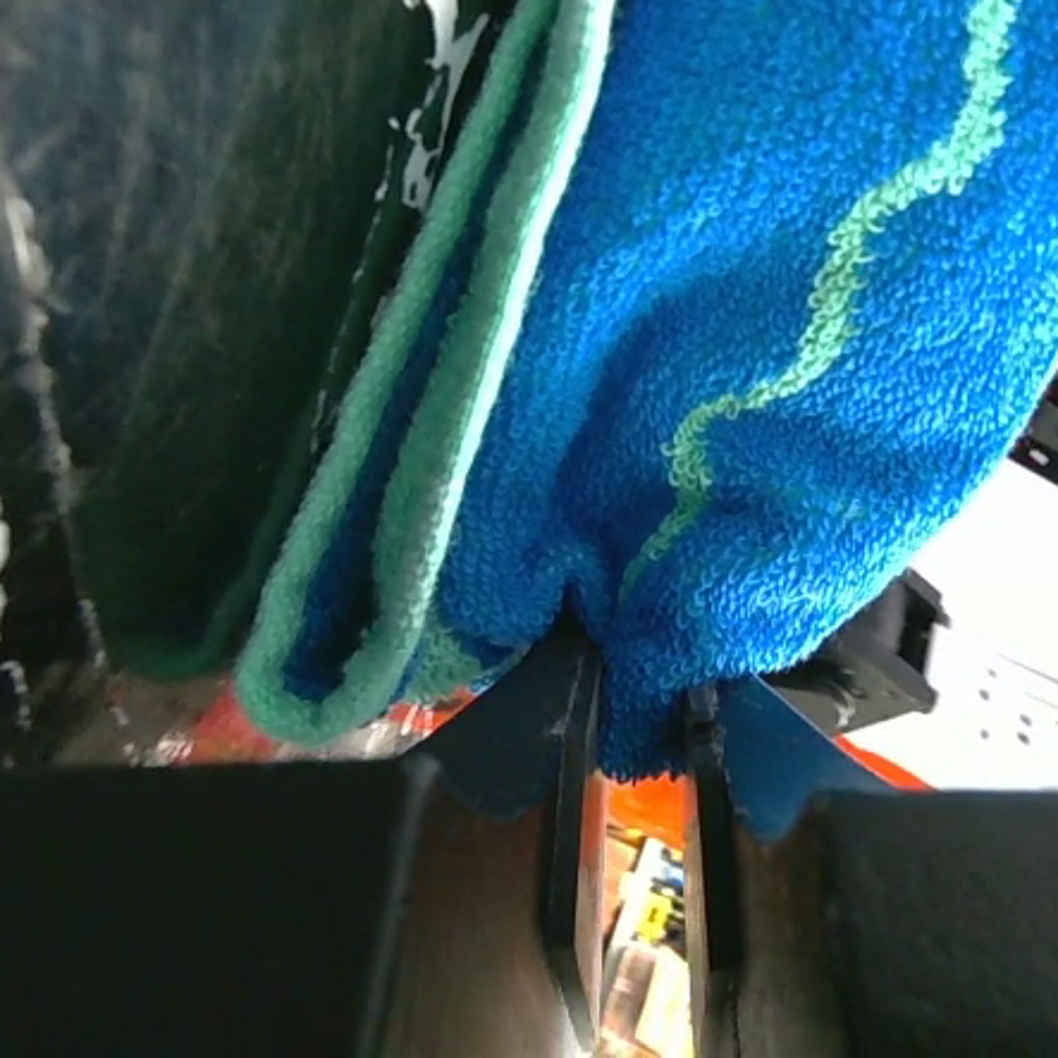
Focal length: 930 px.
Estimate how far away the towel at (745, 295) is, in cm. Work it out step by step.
Physical span ≈ 6.4 cm
Edges: (464, 130), (1006, 448)
Apparent span = √((1006 − 464)² + (448 − 130)²) = 628 px
Distance = focal length × physical span ÷ apparent span = 930 × 6.4 ÷ 628 = 9.5 cm
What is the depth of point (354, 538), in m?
0.088
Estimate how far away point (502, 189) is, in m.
0.083
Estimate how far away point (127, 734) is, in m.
0.078
